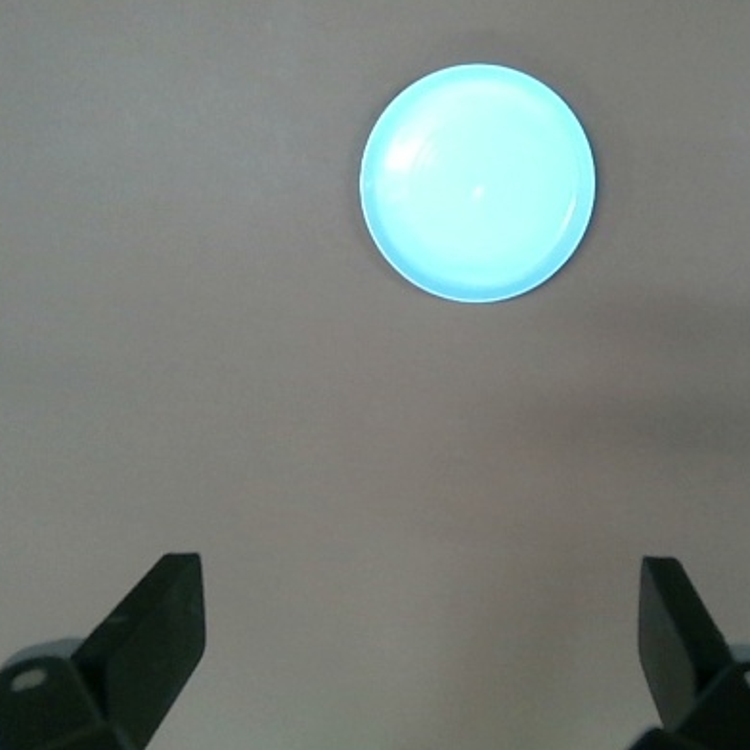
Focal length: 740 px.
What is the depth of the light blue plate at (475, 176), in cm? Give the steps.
True size ≈ 18.7 cm
Edge pixels: (477, 66), (477, 301)
Size in the image = 301 - 66 = 235 px
Distance = focal length × true size / size in the image = 740 × 18.7 / 235 = 58.9 cm
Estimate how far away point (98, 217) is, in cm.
62.2
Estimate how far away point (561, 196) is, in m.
0.602
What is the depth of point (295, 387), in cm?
63.9
